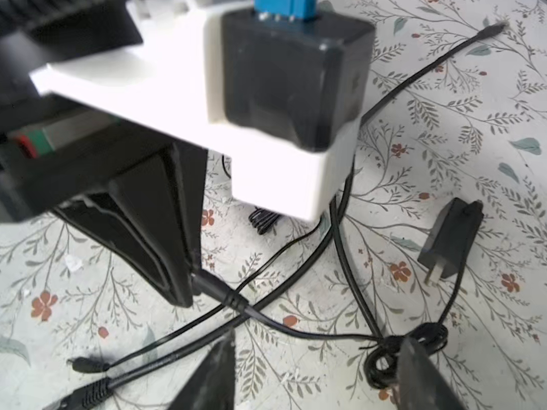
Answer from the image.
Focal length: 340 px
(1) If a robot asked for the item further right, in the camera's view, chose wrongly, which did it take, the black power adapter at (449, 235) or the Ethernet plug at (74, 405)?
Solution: the Ethernet plug
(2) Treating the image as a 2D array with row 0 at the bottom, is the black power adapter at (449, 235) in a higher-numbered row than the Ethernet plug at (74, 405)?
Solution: yes
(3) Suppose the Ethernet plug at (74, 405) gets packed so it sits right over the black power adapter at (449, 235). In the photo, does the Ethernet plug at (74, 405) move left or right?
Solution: right
